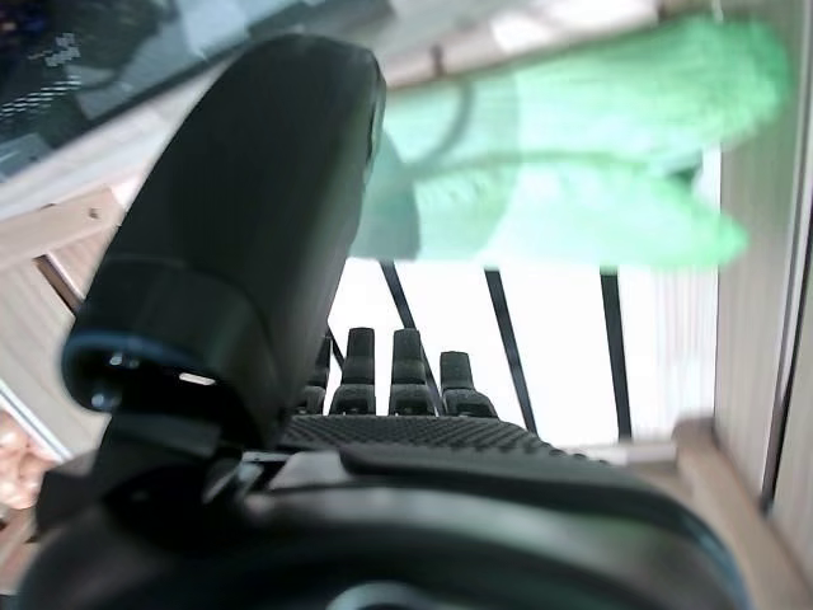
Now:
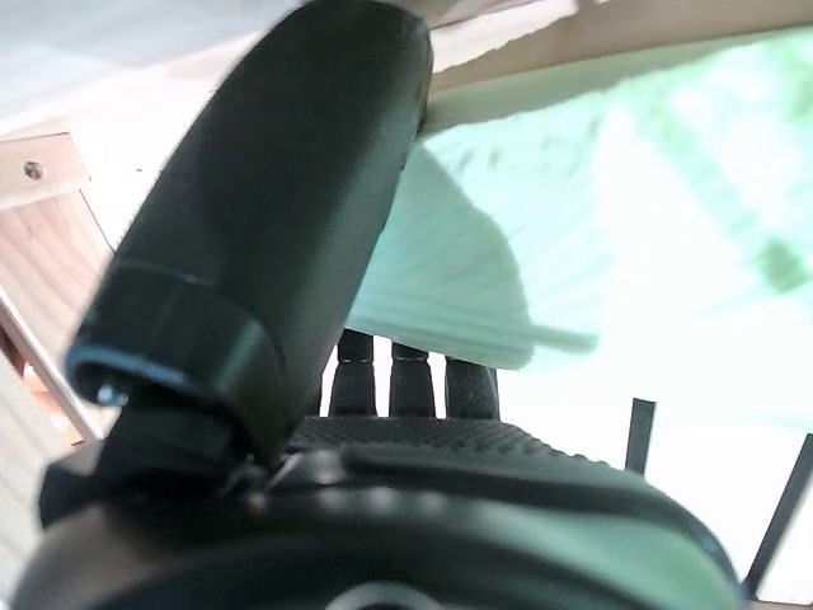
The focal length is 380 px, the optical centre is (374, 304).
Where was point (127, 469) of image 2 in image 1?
on the gripper
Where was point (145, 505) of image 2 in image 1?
on the gripper
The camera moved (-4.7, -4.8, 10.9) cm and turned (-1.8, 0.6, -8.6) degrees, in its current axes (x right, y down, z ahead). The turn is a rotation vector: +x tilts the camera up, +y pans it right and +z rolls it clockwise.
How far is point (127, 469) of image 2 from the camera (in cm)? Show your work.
Match in image 1: it moves with the camera, so can't triangulate
Depth by eye ≈ 4.9 cm
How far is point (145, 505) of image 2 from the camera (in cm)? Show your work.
Match in image 1: it moves with the camera, so can't triangulate
Depth by eye ≈ 4.9 cm
